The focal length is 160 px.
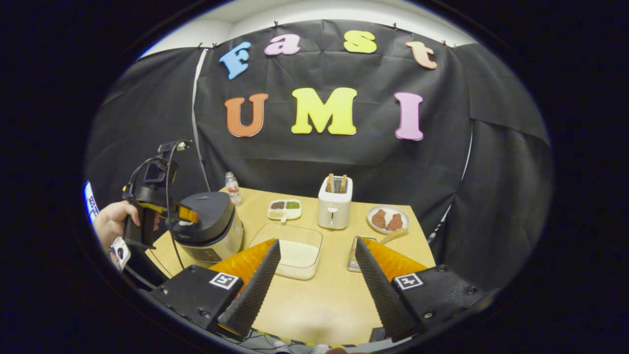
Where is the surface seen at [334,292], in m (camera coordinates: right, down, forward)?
(0.053, 0.371, 0.351)

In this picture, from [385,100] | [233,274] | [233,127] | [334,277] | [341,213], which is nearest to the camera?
[233,274]

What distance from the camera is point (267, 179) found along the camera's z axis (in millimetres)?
1015

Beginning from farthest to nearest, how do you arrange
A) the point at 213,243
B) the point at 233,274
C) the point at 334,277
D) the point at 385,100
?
the point at 385,100, the point at 334,277, the point at 213,243, the point at 233,274

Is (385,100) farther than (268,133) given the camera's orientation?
No

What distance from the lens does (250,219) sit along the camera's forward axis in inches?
27.13

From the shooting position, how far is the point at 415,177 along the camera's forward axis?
2.744ft

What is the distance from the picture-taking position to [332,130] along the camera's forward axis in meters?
0.860

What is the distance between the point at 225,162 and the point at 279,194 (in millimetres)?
474

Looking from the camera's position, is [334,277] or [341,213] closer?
[334,277]

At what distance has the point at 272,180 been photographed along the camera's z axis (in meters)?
1.015

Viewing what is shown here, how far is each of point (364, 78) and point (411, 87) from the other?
29.1cm

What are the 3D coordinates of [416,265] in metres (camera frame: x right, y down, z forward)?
(0.068, 0.066, 0.077)

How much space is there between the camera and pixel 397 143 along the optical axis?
790 millimetres

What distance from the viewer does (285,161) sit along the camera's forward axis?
94.6 cm

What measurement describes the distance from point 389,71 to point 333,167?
778 mm

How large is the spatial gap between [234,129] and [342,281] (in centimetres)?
107.5

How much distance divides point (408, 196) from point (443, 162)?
0.350 m

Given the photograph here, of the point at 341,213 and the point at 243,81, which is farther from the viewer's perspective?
the point at 243,81

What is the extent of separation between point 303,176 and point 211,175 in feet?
2.441

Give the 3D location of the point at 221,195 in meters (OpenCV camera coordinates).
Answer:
(-0.344, 0.064, 0.500)

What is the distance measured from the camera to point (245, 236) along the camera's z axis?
0.578m

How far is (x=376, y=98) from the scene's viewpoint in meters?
0.739
